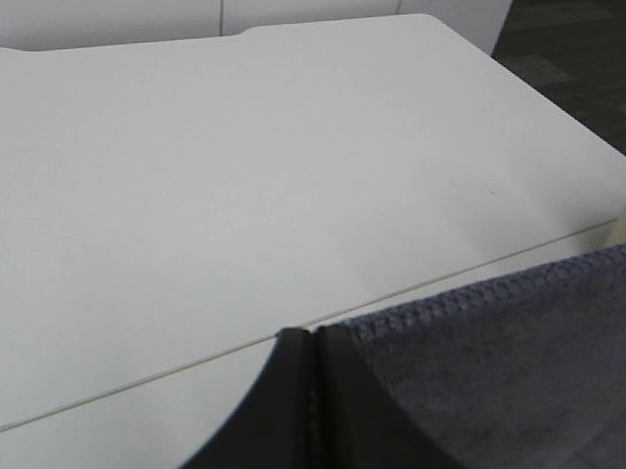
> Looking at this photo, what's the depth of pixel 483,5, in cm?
It's 128.4 cm away.
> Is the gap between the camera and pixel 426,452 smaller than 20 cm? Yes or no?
yes
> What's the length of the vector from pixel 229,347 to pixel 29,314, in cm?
Straight line: 17.9 cm.
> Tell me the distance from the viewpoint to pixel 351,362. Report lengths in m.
0.100 m or so.
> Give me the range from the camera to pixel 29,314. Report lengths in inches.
Roughly 19.9 in from the viewpoint.
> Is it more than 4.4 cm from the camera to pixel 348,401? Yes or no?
yes
